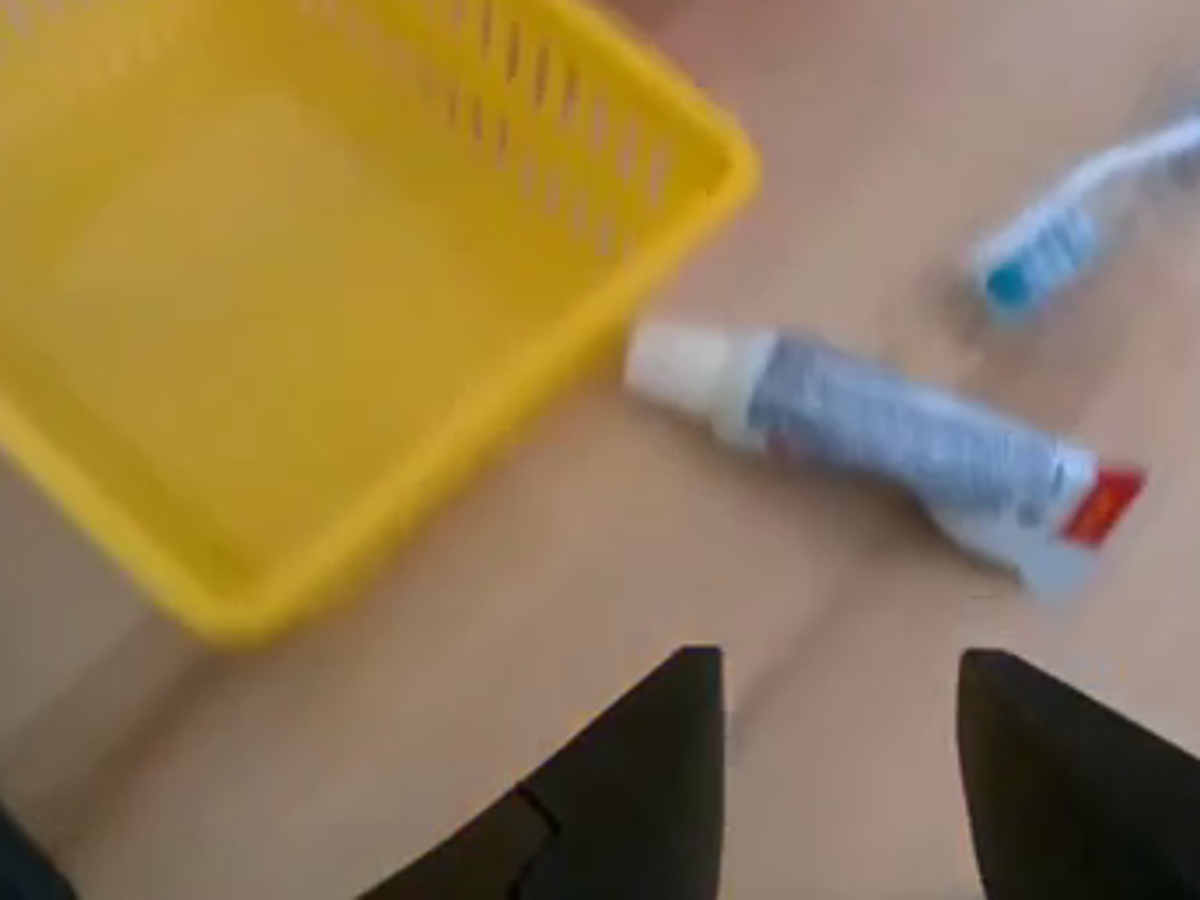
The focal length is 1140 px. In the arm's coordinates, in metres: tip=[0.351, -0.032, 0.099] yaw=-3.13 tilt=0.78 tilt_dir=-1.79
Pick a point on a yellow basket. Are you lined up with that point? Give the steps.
Yellow basket: pixel (218, 152)
Where the gripper would land, going straight down: (673, 845)
Error right in the image: about -0.098 m
Error up in the image: about 0.132 m
Image right, in the arm's axes = (cos(yaw), sin(yaw)) = (cos(-3.13), sin(-3.13)) = (-1.000, -0.012)
Image up, in the arm's axes = (-sin(yaw), cos(yaw)) = (0.012, -1.000)
Move = error right * image right + error up * image up = -0.098 * (-1.000, -0.012) + 0.132 * (0.012, -1.000) = (0.100, -0.131) m
New position = tip + move = (0.351, -0.032) + (0.100, -0.131) = (0.451, -0.163) m
Length of the move = sqrt(0.100^2 + (-0.131)^2) = 0.165 m
Lined up (within 0.02 m)? 0.165 >= 0.02, so no
